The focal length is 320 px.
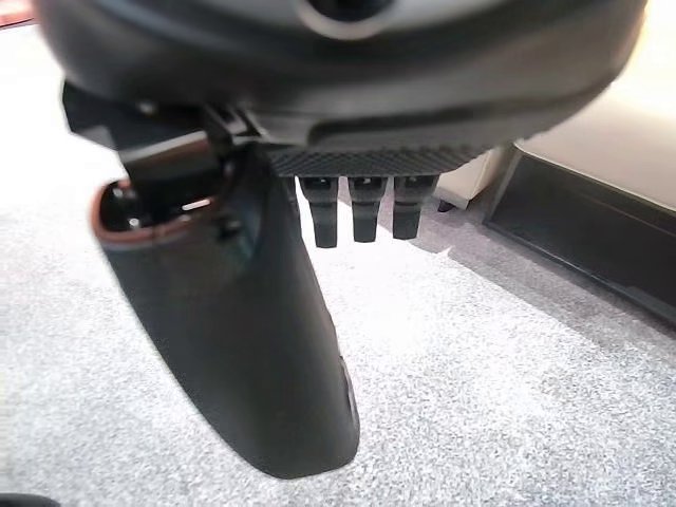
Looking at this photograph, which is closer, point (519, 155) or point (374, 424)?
point (374, 424)

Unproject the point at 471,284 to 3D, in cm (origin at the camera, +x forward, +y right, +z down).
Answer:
(63.6, 26.9, 4.1)

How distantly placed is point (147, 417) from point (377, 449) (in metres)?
0.32

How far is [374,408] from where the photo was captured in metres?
0.46

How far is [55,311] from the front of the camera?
0.56 metres

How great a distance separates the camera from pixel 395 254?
0.69 metres

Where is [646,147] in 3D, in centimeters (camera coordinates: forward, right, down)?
(44.3, 43.8, -16.5)

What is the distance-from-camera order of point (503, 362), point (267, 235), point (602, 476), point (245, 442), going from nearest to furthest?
point (267, 235), point (245, 442), point (602, 476), point (503, 362)

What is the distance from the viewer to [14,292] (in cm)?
59.2

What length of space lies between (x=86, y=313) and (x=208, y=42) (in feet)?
2.23

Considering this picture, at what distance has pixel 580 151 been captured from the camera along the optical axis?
500mm

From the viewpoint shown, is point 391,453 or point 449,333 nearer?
point 391,453

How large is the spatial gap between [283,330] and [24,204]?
1.05 metres

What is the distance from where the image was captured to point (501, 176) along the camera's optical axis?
660mm

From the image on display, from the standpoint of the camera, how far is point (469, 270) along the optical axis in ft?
2.17

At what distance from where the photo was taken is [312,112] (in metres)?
0.05

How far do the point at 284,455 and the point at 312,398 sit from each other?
0.065 feet

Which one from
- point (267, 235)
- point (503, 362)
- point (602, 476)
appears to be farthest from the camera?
point (503, 362)

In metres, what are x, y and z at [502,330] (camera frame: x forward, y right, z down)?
(0.559, 0.291, 0.116)

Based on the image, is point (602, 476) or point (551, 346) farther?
point (551, 346)

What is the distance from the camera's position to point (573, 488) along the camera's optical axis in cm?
39.6

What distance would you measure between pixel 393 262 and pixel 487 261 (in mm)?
204

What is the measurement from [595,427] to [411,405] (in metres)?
0.26
